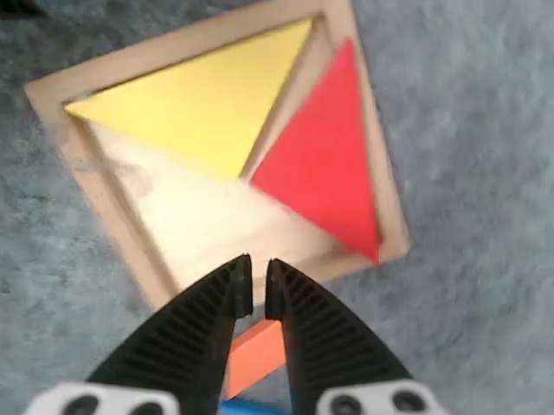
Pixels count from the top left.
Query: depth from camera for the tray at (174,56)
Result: 145 mm
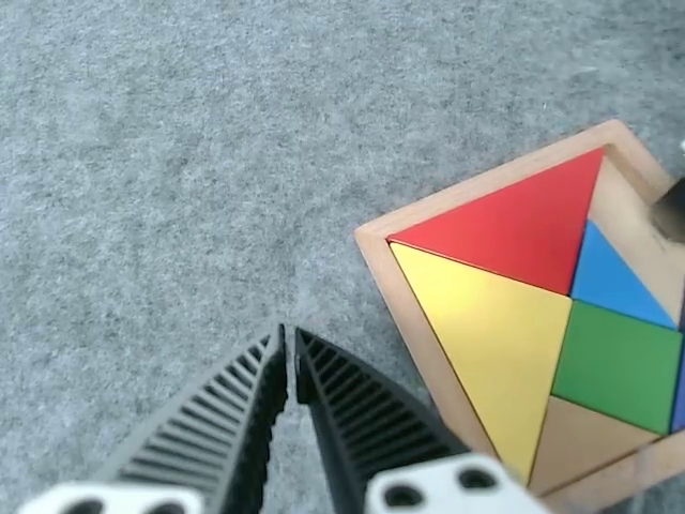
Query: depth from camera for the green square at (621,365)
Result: 169 mm
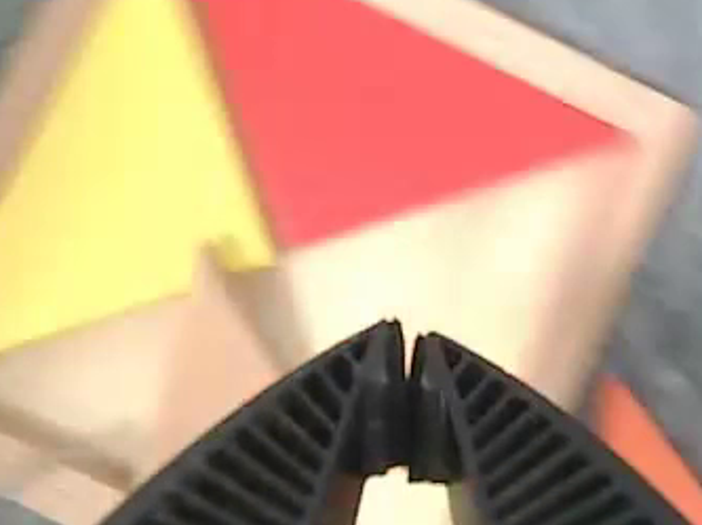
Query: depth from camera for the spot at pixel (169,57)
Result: 187 mm
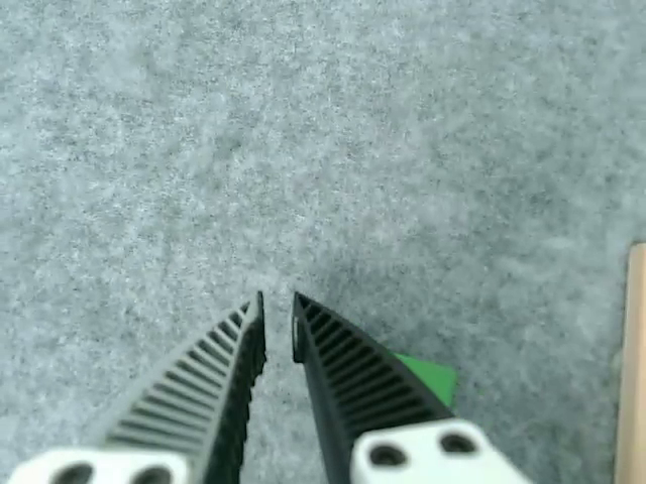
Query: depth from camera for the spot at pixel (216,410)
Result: 86 mm
